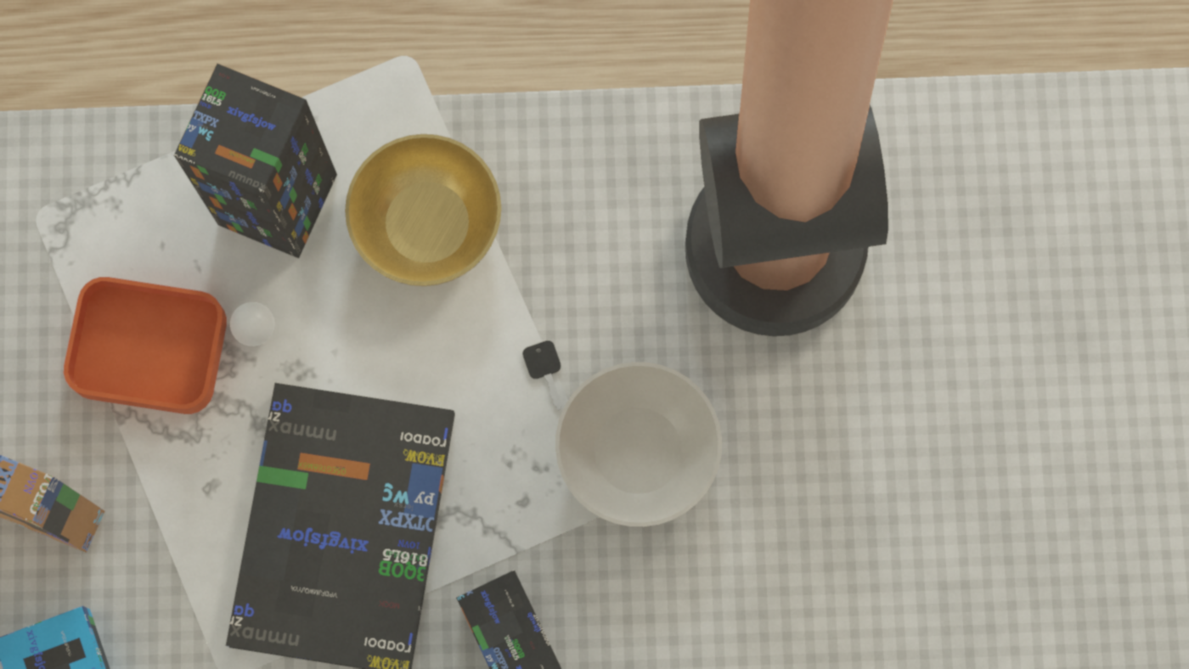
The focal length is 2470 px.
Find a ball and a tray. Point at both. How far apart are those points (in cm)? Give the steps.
Ball: pixel (252, 323), depth ~ 186.4 cm
Tray: pixel (145, 345), depth ~ 189.3 cm
Gap across the image ~ 8.7 cm
Depth gap = 189.3 - 186.4 = 2.9 cm
Straight-line distance = sqrt(gap across the image**2 + depth gap**2) = sqrt(8.7**2 + 2.9**2) = 9.2 cm
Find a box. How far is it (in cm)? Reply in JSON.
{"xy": [257, 160], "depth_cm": 172.0}
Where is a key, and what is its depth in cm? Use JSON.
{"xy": [543, 365], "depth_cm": 188.6}
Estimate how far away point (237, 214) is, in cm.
183.6
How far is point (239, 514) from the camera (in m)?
1.87
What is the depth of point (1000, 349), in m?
1.89
